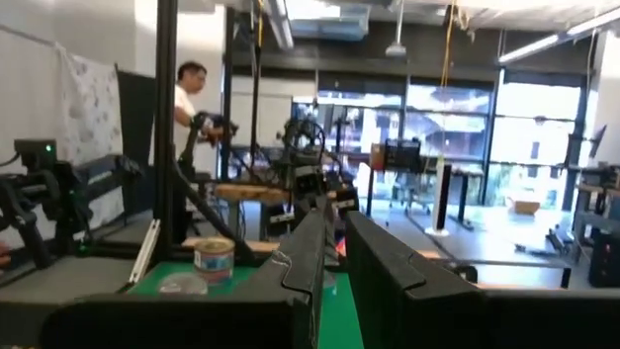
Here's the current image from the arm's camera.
(1) When you look at this picture and think about how far things are from the camera, which would you say is nearer, the spot at pixel (472,271) or the spot at pixel (301,64)?
Solution: The spot at pixel (472,271).
(2) For this image, is the spot at pixel (459,37) less than 5.3 feet away from the camera? (Y/N)
Solution: N.
(3) What is the depth value of the spot at pixel (584,234)?
Solution: 10.3 feet.
(4) Do you think the spot at pixel (534,215) or the spot at pixel (19,178) is closer to the camera?
Solution: The spot at pixel (19,178).
(5) Depth estimate for the spot at pixel (538,234), please.
Solution: 11.8 feet.
